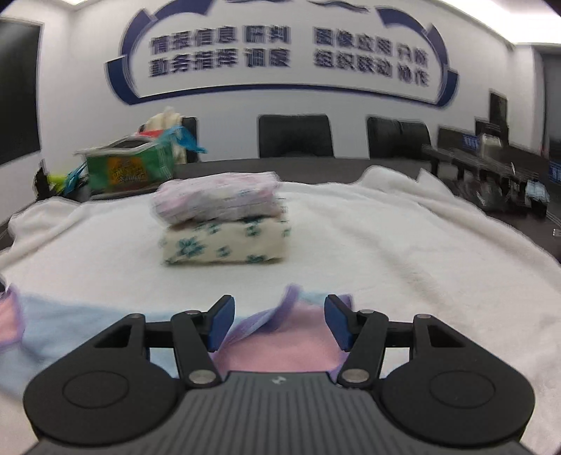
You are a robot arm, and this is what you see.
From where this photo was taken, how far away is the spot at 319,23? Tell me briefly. 5.7 ft or so.
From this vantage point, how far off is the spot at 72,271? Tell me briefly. It's about 0.8 ft away.
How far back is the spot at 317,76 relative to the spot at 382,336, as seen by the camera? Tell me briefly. The spot at 317,76 sits 6.2 ft further back.
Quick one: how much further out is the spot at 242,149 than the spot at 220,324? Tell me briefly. Depth difference is 6.7 ft.
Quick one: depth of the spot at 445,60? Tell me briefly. Somewhere near 6.1 ft.
